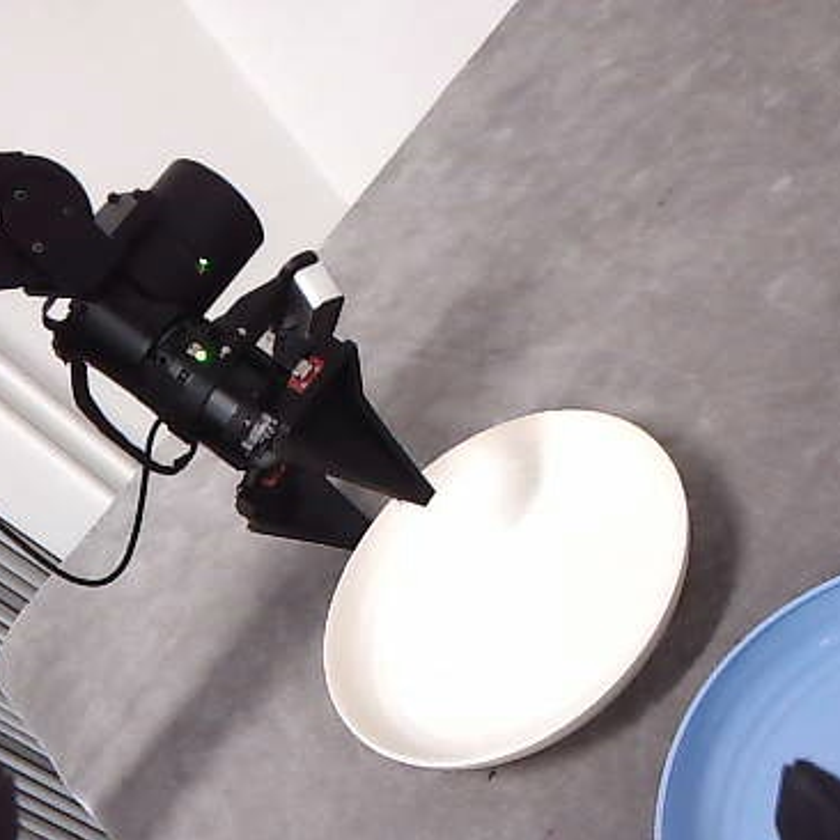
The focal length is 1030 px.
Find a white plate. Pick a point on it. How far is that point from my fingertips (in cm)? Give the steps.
Where the fingertips would meet: pixel (405, 796), depth ≈ 12.3 cm
White plate: pixel (499, 609), depth ≈ 49.9 cm
Forward = object depth - fingertip depth = 49.9 - 12.3 = 37.6 cm
Right of the fingertips ≈ 4.8 cm
Down from the fingertips ≈ 0.0 cm
Total distance = √(forward² + right² + down²) = √(37.6² + 4.8² + 0.0²) = 37.9 cm
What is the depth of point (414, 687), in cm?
50.2
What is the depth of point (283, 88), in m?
1.394
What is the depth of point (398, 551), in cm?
54.7
